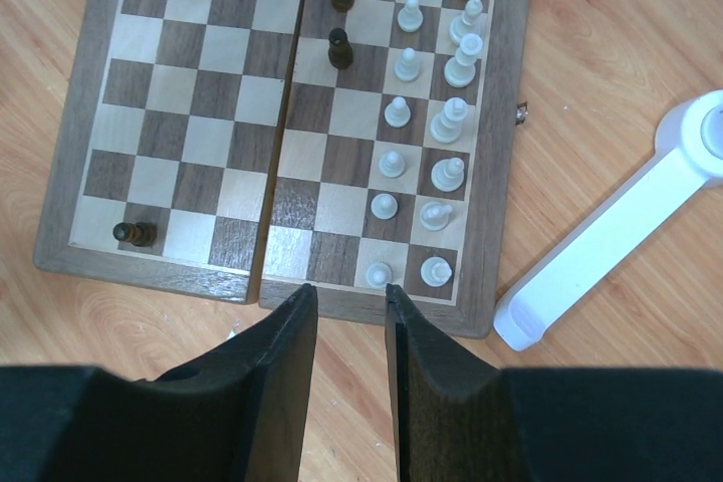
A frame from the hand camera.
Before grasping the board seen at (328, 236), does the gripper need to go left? yes
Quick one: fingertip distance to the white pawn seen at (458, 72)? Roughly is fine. About 18 cm straight-line.
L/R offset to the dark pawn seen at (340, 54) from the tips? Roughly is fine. Just about 1 cm left.
